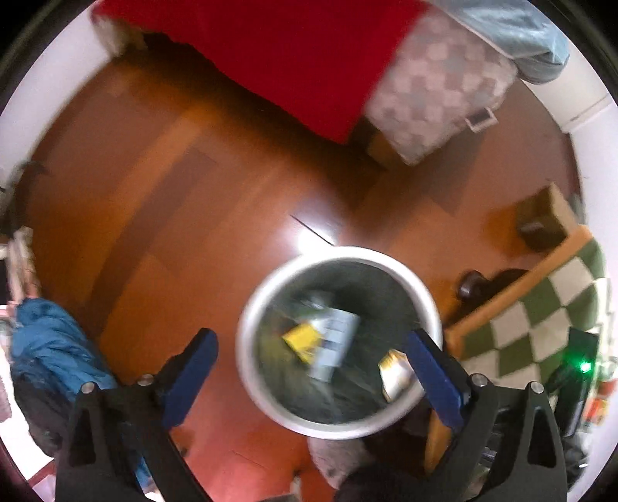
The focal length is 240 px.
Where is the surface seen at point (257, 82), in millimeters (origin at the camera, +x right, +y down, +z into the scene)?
(-125, -421, 428)

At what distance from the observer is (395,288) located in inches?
11.45

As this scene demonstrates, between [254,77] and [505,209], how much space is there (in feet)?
2.94

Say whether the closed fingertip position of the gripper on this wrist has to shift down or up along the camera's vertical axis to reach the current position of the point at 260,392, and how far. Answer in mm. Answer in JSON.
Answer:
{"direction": "down", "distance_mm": 115}

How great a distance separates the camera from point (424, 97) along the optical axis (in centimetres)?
25.9

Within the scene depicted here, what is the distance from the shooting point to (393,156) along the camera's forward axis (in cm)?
56.3

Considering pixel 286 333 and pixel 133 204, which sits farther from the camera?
pixel 133 204

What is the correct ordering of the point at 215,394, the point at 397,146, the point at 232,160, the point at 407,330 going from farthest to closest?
the point at 232,160
the point at 215,394
the point at 397,146
the point at 407,330

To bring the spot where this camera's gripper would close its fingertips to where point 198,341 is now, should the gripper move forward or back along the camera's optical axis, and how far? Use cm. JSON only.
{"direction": "back", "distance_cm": 3.7}

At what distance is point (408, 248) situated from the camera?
1.829 ft

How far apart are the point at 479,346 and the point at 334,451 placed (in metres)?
0.39

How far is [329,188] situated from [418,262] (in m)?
0.29

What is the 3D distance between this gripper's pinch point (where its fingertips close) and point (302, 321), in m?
0.30

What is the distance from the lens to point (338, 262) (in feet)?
0.91

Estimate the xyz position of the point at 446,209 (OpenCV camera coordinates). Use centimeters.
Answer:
(39.1, -14.9, 58.8)

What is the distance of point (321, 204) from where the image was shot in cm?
54.7

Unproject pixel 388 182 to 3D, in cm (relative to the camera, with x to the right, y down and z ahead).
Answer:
(20.5, -20.7, 57.5)

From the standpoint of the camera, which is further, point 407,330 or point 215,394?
point 215,394

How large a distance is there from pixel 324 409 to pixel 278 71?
2.022 ft

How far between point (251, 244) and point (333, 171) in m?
0.27

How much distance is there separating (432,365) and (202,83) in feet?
2.93

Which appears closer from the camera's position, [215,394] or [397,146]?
[397,146]

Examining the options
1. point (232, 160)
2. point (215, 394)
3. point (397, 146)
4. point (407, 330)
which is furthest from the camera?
point (232, 160)

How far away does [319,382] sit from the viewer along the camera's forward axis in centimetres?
37.0

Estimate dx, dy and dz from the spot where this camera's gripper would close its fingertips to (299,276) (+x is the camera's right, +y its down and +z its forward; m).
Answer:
(-0.012, -0.017, 0.143)

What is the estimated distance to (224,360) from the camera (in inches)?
18.75

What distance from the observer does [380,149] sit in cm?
53.3
